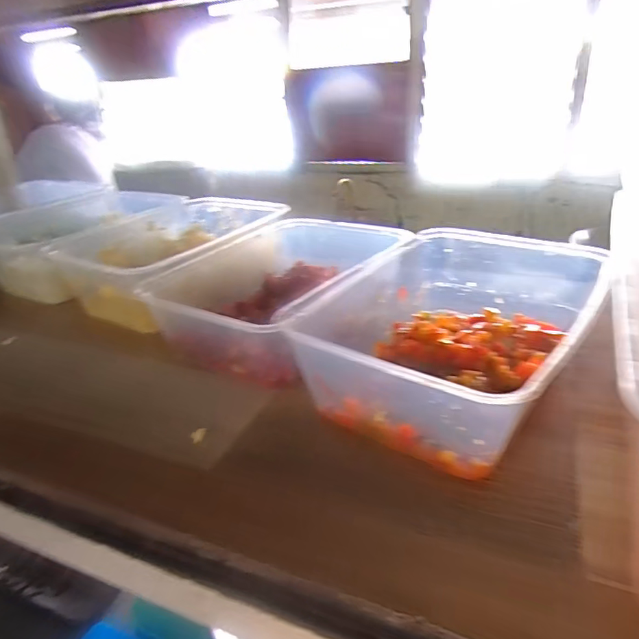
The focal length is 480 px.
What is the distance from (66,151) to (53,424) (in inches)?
35.81

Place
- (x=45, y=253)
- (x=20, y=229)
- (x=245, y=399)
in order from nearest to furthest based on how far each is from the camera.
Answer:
(x=245, y=399)
(x=45, y=253)
(x=20, y=229)

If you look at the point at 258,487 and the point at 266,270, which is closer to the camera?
the point at 258,487

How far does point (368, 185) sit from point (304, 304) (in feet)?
7.279

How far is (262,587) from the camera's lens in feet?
0.553

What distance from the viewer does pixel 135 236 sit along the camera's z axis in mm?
417

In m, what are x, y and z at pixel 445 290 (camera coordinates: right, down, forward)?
(0.089, -0.020, 0.334)

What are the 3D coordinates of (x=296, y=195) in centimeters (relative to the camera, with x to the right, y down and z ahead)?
(-11.1, -60.1, 229.8)

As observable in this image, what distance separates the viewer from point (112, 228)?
40.8 centimetres

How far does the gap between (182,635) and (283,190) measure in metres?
1.952

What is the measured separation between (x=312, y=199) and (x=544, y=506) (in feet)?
7.345

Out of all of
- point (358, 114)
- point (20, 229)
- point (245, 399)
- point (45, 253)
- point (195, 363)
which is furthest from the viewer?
point (358, 114)

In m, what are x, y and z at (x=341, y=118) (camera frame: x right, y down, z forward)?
(0.100, -0.926, 2.200)

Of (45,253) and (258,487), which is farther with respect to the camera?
(45,253)

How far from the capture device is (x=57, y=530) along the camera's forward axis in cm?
20.3

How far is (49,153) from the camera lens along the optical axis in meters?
0.925

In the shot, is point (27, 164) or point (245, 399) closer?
point (245, 399)

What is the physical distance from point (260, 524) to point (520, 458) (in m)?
0.117

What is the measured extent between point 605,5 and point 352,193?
1182mm

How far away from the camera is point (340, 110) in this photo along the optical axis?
2176 millimetres

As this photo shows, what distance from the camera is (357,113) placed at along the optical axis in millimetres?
2186

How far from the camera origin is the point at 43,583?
69.5 cm

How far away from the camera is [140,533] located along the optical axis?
0.192 metres
